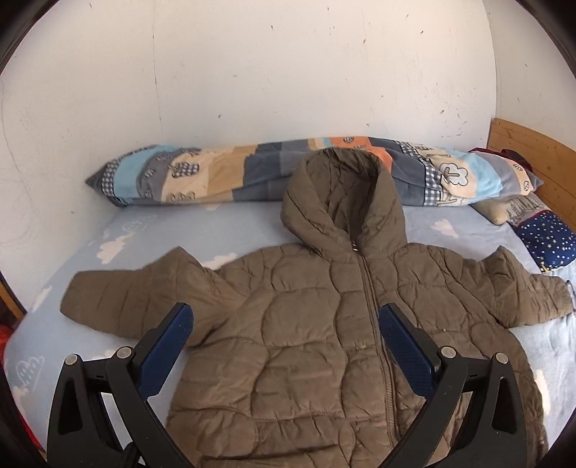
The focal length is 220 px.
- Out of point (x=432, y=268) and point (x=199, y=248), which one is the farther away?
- It's point (x=199, y=248).
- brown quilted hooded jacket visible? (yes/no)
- Yes
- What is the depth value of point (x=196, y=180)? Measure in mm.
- Close to 636mm.
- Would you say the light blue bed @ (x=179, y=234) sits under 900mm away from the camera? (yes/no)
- Yes
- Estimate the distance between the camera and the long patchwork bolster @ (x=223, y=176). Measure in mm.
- 641mm from the camera.
